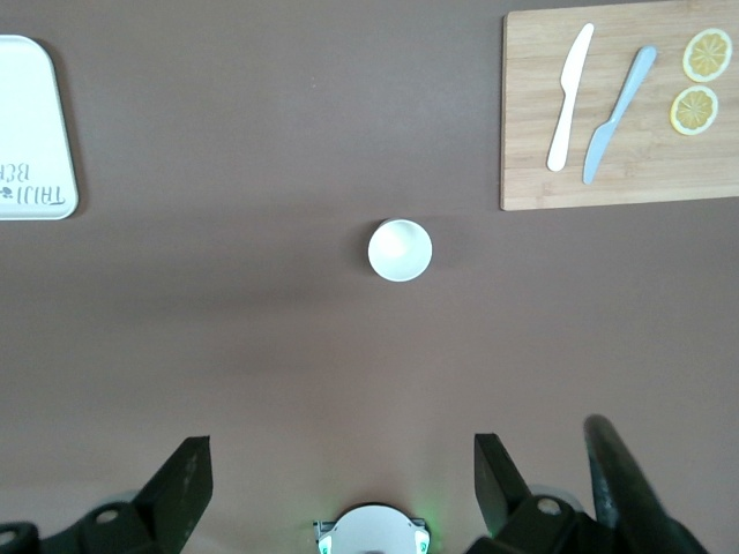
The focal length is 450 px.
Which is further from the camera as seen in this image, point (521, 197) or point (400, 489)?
point (400, 489)

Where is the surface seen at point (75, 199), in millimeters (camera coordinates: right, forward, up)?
(-393, 587, 106)

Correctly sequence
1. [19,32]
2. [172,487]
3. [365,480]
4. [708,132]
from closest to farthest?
1. [172,487]
2. [19,32]
3. [708,132]
4. [365,480]

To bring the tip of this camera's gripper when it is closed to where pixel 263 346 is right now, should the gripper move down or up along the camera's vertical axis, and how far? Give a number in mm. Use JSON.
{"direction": "down", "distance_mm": 41}

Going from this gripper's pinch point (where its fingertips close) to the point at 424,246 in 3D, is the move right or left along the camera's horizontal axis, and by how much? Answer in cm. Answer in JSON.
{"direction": "right", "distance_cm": 7.5}

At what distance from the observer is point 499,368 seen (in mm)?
676

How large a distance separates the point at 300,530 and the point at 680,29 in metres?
0.91

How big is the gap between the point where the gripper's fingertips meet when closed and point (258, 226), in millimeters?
486

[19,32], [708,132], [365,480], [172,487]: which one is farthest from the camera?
[365,480]

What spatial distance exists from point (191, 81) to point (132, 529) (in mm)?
574

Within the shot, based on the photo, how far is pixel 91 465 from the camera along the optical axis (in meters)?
0.71

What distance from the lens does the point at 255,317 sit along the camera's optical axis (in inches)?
25.43

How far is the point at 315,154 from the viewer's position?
0.58 m

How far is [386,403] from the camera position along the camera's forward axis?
27.12 inches

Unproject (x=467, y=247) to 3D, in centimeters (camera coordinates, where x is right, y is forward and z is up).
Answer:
(13.2, 62.2, 4.3)

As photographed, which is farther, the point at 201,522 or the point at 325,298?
the point at 201,522

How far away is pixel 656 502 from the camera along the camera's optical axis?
0.326ft

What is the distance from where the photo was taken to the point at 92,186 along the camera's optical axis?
23.17 inches

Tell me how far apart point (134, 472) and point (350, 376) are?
1.286 feet

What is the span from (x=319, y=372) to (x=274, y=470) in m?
0.19

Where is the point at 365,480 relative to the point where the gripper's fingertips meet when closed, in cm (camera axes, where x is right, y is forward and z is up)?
(0.0, 56.6, -27.2)

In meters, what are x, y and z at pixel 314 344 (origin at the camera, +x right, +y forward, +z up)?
(-0.085, 0.659, -0.097)

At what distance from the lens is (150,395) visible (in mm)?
678

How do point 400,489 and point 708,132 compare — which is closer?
point 708,132

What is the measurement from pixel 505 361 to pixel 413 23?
0.48 m

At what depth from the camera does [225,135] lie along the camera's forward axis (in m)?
0.57

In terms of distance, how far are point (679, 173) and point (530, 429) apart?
1.407ft
